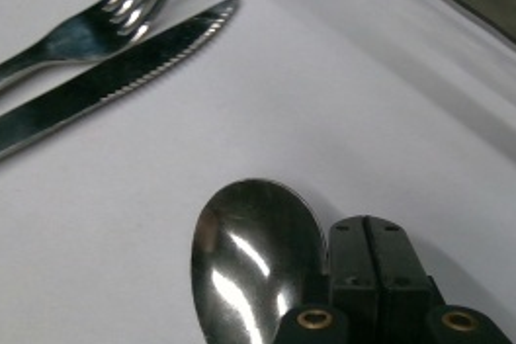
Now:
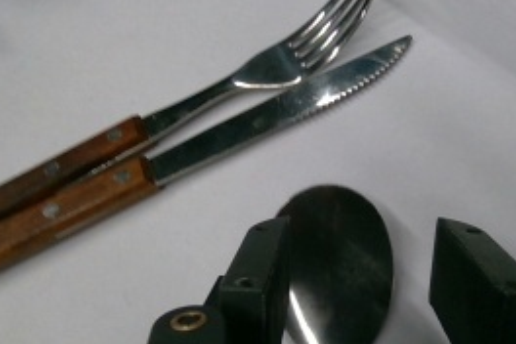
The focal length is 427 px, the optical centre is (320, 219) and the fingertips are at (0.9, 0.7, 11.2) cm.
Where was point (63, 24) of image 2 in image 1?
out of view
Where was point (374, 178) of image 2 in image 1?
[200, 161]
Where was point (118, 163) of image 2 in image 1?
out of view
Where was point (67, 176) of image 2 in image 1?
out of view
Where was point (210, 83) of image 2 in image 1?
[8, 56]
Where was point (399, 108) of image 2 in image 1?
[226, 80]
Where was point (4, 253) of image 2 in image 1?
out of view
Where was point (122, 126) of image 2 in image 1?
out of view
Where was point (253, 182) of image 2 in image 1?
[63, 174]
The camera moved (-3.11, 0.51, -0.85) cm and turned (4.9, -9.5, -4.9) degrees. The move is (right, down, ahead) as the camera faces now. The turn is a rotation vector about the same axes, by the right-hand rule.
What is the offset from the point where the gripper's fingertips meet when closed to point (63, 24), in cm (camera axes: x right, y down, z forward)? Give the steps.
Match in image 1: out of view, so can't triangulate
Depth by eye ≈ 21.0 cm
Right of the camera ≈ -12.8 cm
Down from the camera ≈ -9.7 cm
Offset = (right, down, depth) - fingertips = (-12.8, -9.7, 21.0) - (0.9, 0.7, 11.2) = (-13.7, -10.4, 9.8) cm
If I closed now, would that point be between the fingertips? no
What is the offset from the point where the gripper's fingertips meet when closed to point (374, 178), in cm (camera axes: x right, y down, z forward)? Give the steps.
Match in image 1: (200, 161)
Lens distortion: small
Corrected for the turn = (200, 161) rotated by (-4.9, 9.5, 4.9) degrees = (278, 192)
Parallax in x = 278 - 374 = -96 px
Pixels from centre = 278 - 320 = -42 px
Depth = (focal length · move right - pixels from centre · move ahead) / parallax = (427 · (-3.11) - (-42) · (-0.85)) / (-96) = (-1327.97 - 35.7) / (-96) = -1363.67 / (-96) = 14.2 cm
Right of the camera = (x - centre x) · depth / focal length = (374 - 320) · 14.2 / 427 = 1.8 cm
Down from the camera = (y - centre y) · depth / focal length = (178 - 219) · 14.2 / 427 = -1.4 cm
Offset = (right, down, depth) - fingertips = (1.8, -1.4, 14.2) - (0.9, 0.7, 11.2) = (0.9, -2.1, 3.0) cm
If I closed now, would that point be between the fingertips? no
